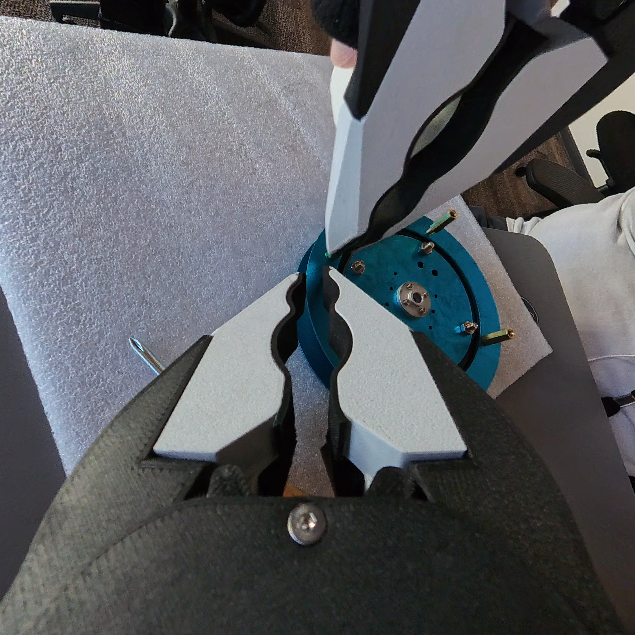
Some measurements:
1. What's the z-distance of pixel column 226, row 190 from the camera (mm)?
approximately 173 millimetres
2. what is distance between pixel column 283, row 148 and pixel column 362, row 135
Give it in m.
approximately 0.124 metres
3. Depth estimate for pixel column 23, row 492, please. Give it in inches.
approximately 4.4 inches
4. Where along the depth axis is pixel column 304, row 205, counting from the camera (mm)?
approximately 190 millimetres
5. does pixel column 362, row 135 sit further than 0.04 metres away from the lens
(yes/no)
yes
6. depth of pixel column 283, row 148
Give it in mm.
approximately 198 millimetres
